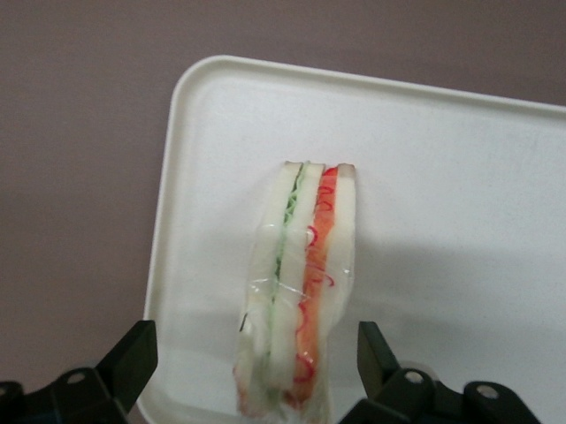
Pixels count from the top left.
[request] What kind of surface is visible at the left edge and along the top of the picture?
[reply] It is a plain, brownish-mauve flat surface.
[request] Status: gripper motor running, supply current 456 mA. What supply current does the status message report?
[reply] 456 mA
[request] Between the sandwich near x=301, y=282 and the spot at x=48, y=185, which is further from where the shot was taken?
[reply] spot at x=48, y=185
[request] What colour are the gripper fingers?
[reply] Black
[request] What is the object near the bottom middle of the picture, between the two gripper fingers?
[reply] It is a sandwich in clear plastic wrapping.
